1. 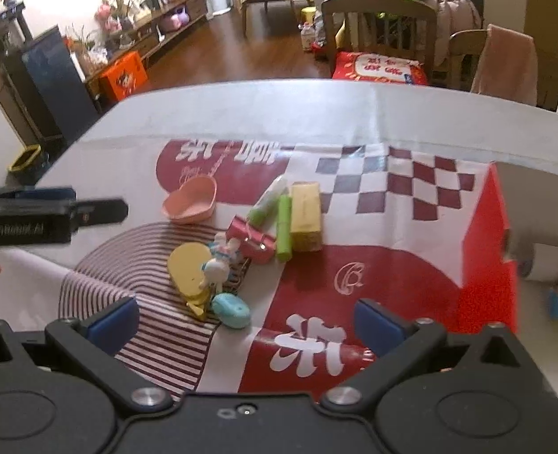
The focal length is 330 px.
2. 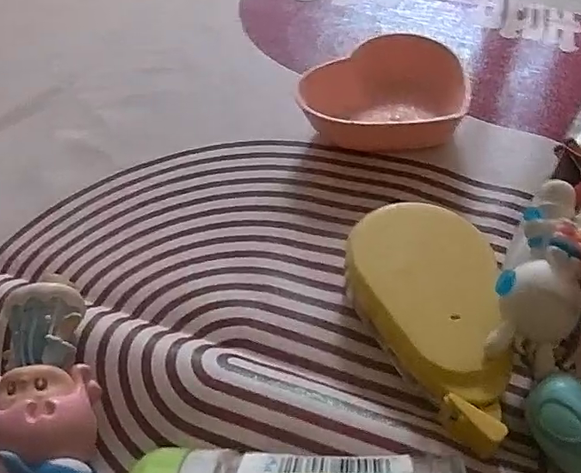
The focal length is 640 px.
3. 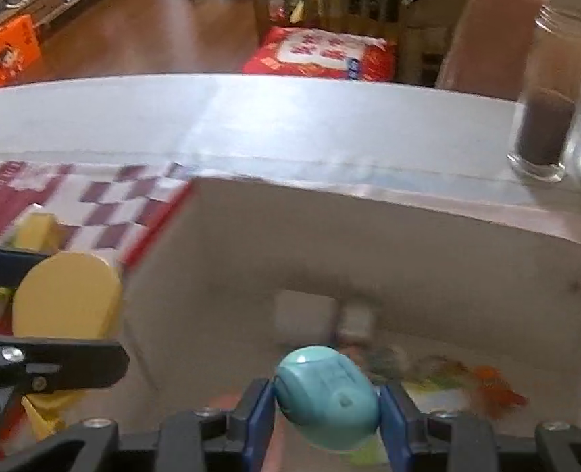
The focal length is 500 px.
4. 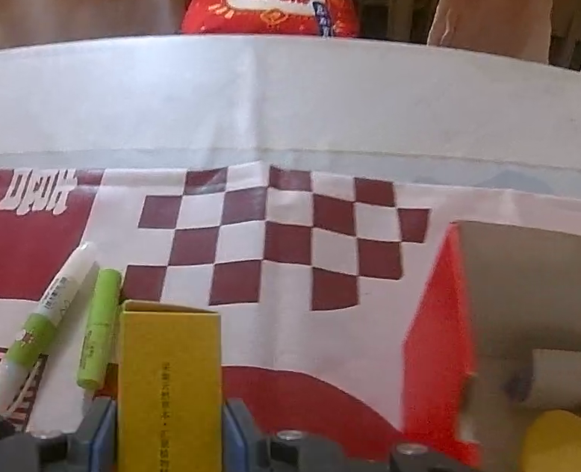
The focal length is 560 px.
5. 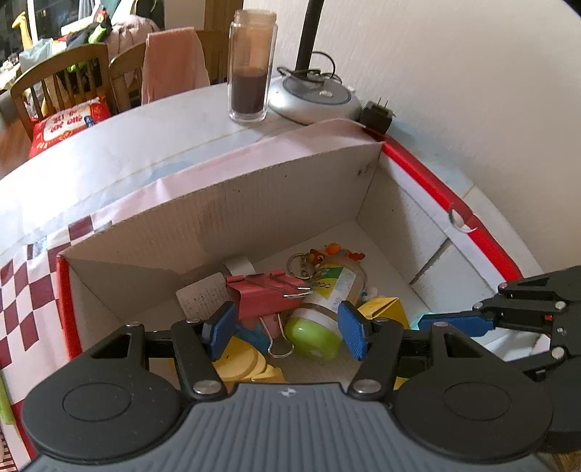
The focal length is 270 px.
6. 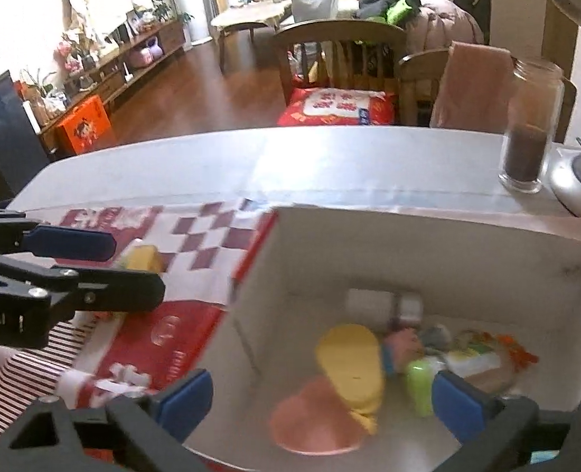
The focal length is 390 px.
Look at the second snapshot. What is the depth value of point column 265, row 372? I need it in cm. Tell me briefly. Maybe 20 centimeters.
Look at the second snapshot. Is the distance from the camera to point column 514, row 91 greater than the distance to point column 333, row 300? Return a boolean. True
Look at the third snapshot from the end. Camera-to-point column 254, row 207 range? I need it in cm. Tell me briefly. About 39 centimeters from the camera.
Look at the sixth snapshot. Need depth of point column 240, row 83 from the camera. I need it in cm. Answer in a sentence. Its depth is about 302 centimeters.
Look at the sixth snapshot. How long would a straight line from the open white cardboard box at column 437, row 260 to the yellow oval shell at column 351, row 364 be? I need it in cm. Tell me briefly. ~11 centimeters
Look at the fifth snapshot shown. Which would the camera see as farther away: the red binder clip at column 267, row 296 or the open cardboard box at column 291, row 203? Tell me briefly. The open cardboard box, by depth.
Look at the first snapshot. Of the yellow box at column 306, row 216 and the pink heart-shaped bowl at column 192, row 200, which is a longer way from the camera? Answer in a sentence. The pink heart-shaped bowl is the farther one.
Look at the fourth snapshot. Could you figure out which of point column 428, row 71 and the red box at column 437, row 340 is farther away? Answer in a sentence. I think point column 428, row 71.
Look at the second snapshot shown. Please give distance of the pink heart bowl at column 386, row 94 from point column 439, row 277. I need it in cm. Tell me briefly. 11 centimeters or so.
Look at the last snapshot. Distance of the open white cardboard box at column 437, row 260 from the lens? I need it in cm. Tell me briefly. Roughly 31 centimeters.
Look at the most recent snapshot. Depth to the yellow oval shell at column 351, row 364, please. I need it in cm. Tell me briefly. Roughly 27 centimeters from the viewpoint.
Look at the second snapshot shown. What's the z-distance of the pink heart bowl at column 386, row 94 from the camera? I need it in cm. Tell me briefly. Estimated at 28 centimeters.
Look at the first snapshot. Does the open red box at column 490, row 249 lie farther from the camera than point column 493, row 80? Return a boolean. False
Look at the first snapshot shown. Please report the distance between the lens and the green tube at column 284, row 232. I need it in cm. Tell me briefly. Depth: 34 centimeters.
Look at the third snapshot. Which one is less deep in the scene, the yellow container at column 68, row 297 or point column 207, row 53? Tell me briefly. Looks like the yellow container at column 68, row 297.
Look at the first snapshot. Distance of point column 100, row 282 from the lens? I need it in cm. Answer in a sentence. I'd estimate 34 centimeters.
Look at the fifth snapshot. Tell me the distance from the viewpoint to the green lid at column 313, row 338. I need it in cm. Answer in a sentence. The green lid at column 313, row 338 sits about 18 centimeters away.
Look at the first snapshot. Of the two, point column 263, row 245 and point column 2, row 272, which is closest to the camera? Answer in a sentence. Point column 263, row 245 is in front.
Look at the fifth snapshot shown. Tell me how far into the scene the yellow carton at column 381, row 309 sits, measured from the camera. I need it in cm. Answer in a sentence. It's about 18 centimeters away.
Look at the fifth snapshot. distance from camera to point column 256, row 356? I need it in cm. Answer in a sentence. The camera is 17 centimeters from point column 256, row 356.
